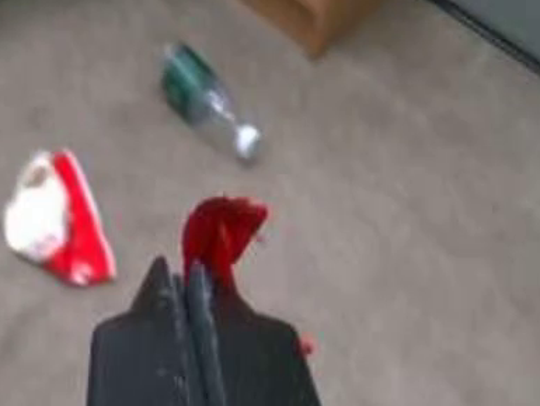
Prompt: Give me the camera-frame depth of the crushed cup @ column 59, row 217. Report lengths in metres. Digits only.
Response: 0.553

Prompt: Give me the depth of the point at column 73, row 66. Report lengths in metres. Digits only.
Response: 0.646

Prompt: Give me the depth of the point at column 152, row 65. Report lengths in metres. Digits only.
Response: 0.686

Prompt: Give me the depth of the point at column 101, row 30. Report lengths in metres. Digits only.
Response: 0.683

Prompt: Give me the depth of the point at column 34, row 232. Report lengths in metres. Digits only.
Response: 0.540

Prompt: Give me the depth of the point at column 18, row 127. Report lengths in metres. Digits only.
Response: 0.586

